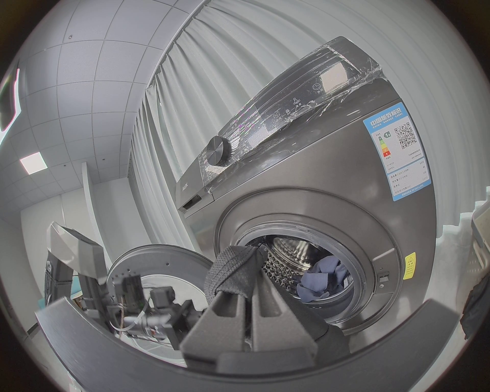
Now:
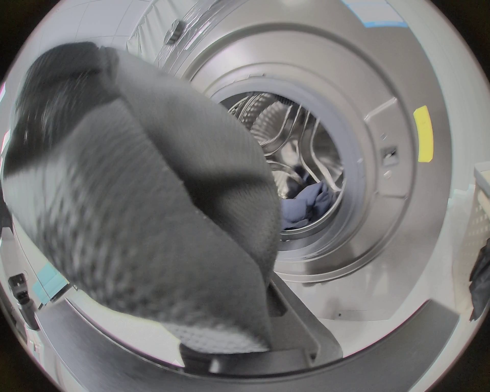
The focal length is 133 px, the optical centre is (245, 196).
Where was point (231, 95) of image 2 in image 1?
[280, 233]
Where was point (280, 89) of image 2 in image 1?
[319, 241]
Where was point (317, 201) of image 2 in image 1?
[337, 271]
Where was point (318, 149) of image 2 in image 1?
hidden
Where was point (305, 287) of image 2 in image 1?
hidden
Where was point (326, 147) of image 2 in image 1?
hidden
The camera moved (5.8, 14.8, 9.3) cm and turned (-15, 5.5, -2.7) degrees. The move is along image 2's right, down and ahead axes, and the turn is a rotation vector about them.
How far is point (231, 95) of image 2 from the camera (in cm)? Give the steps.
Match in image 1: (280, 233)
Lens distortion: too large to triangulate
Estimated depth ≈ 15.8 cm
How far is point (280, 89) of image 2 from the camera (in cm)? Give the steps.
Match in image 1: (319, 241)
Lens distortion: too large to triangulate
Estimated depth ≈ 12.5 cm
